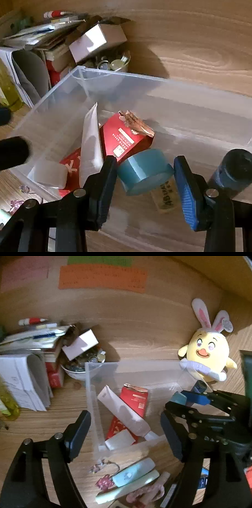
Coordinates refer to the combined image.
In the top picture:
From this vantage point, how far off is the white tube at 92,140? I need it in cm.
20.0
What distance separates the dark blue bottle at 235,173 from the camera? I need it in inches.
3.2
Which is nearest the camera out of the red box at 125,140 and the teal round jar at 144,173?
teal round jar
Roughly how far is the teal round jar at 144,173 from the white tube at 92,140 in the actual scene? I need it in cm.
11.1
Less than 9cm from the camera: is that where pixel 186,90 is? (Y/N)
N
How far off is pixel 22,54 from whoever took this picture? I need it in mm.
216
